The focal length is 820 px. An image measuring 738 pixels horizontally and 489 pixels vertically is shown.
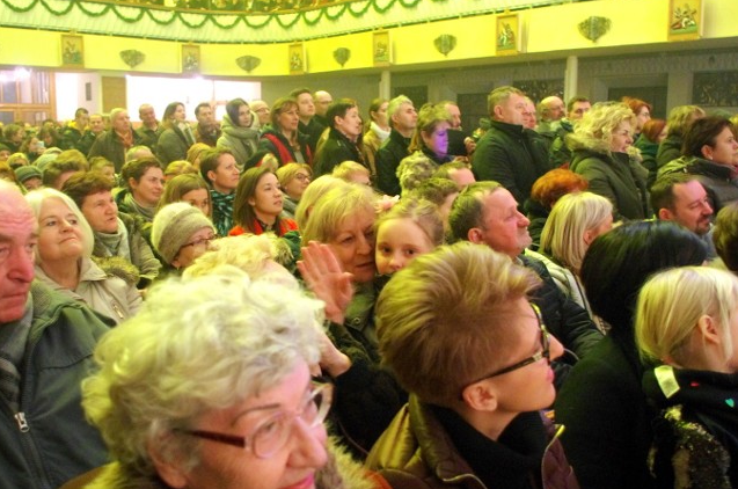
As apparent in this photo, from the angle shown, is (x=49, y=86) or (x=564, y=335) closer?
(x=564, y=335)

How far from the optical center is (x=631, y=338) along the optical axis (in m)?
2.45

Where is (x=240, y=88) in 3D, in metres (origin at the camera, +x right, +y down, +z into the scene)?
(-3.55, -4.29, 22.63)

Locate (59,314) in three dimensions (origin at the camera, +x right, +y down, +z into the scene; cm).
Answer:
(-88, 20, 230)

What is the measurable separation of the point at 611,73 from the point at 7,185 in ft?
49.2

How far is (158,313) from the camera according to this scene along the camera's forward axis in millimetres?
1428

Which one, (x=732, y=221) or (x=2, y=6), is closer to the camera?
(x=732, y=221)

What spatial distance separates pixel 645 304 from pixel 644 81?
571 inches

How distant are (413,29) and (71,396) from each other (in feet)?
54.7

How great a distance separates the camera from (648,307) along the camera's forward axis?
7.55 feet

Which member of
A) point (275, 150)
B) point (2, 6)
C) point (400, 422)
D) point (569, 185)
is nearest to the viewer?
point (400, 422)

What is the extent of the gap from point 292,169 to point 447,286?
437 centimetres

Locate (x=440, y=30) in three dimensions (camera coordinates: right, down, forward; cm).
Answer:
(148, -442, 1720)

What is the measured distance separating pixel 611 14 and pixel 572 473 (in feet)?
44.0

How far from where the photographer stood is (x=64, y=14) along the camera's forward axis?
1877cm

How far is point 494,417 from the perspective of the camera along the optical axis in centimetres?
201

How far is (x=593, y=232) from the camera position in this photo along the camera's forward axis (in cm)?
393

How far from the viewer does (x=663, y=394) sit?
7.07 ft

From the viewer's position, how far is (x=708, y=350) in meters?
2.21

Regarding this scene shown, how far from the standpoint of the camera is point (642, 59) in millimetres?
15481

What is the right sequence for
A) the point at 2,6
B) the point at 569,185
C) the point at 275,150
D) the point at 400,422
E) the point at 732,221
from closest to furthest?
the point at 400,422, the point at 732,221, the point at 569,185, the point at 275,150, the point at 2,6

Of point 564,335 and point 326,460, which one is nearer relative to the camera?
point 326,460

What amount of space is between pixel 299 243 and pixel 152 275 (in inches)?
33.6
